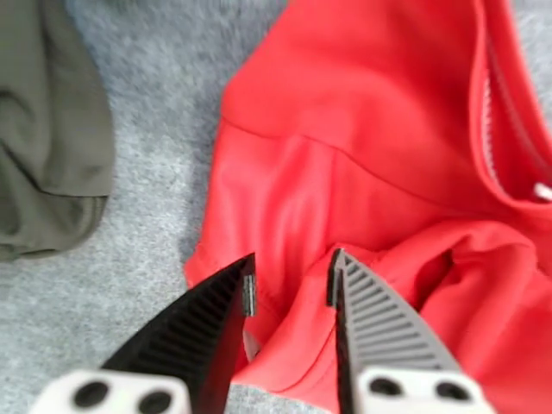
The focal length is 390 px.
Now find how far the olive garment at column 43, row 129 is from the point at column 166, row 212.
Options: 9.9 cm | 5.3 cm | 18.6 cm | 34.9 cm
5.3 cm

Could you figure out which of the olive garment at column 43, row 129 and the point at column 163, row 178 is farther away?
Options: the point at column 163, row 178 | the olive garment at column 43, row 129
the point at column 163, row 178

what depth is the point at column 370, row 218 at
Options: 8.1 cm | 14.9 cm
14.9 cm

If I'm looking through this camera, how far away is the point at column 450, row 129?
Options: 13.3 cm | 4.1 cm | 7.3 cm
13.3 cm

